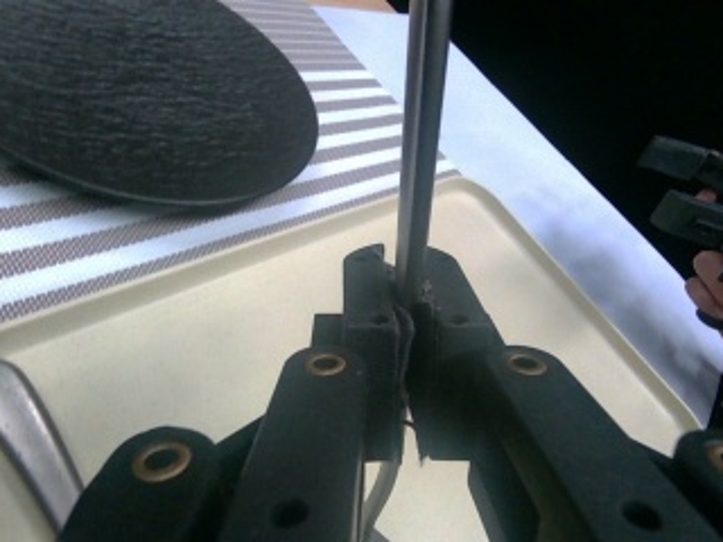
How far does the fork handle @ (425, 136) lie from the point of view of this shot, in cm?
around 7.8 cm
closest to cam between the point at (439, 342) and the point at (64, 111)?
the point at (439, 342)
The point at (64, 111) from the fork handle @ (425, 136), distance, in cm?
around 22.7 cm
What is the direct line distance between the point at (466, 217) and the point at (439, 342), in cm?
around 30.9 cm
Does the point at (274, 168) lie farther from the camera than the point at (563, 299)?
no
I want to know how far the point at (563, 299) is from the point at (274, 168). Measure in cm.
around 24.2 cm
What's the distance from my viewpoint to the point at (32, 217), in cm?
around 20.6 cm
